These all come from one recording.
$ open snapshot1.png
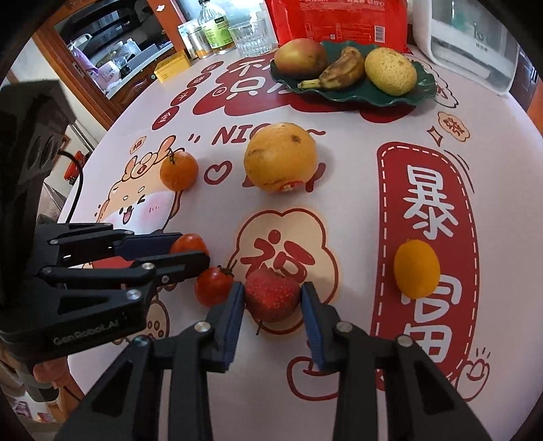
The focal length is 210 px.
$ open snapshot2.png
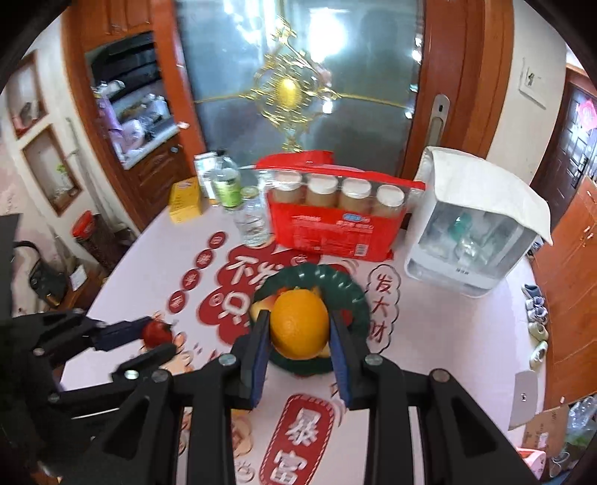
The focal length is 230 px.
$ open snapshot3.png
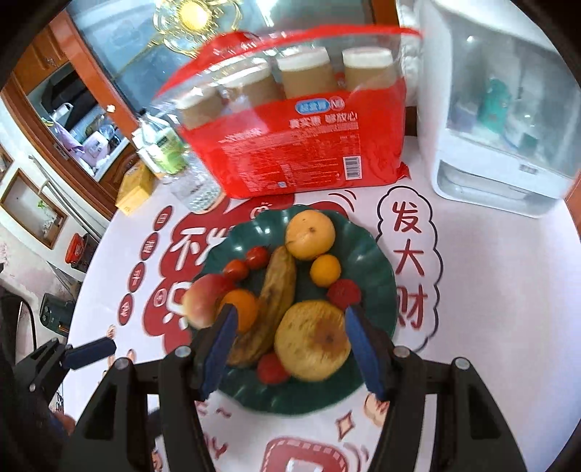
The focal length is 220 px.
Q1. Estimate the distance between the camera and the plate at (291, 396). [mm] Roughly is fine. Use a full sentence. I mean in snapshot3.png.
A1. The z-distance from the camera to the plate at (291, 396) is 182 mm.

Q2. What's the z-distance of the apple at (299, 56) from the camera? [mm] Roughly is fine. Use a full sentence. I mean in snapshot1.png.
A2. The scene depth at the apple at (299, 56) is 179 mm.

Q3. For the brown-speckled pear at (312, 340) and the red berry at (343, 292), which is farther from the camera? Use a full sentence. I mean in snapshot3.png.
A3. Between the brown-speckled pear at (312, 340) and the red berry at (343, 292), the one lying at greater depth is the red berry.

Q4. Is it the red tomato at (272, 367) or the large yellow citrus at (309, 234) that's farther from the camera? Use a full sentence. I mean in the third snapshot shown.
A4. Seen from the camera, of the red tomato at (272, 367) and the large yellow citrus at (309, 234) the further one is the large yellow citrus.

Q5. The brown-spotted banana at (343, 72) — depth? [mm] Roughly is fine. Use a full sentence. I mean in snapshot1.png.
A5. Along the camera's viewing axis, the brown-spotted banana at (343, 72) is 174 mm out.

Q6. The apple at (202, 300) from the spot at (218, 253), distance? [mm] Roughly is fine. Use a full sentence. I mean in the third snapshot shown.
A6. Taking depth into account, the apple at (202, 300) and the spot at (218, 253) are 90 mm apart.

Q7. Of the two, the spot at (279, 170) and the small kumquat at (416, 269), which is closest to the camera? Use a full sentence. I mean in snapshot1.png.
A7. Of the spot at (279, 170) and the small kumquat at (416, 269), the lower depth value goes to the small kumquat at (416, 269).

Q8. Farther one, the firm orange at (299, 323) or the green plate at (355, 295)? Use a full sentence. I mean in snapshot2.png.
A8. From the camera's viewpoint, the farther of the firm orange at (299, 323) and the green plate at (355, 295) is the green plate.

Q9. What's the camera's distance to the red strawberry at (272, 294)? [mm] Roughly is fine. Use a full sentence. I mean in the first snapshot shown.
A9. The image puts the red strawberry at (272, 294) at a depth of 108 mm.

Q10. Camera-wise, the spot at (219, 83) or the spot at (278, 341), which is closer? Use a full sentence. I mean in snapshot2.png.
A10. When the spot at (219, 83) and the spot at (278, 341) are compared by distance to the camera, the closer is the spot at (278, 341).

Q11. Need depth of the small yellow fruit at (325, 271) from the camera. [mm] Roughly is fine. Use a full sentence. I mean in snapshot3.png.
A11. From the lens, the small yellow fruit at (325, 271) is about 222 mm away.

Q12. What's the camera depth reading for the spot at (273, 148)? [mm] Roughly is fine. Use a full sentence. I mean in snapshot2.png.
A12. The distance from the camera to the spot at (273, 148) is 589 mm.

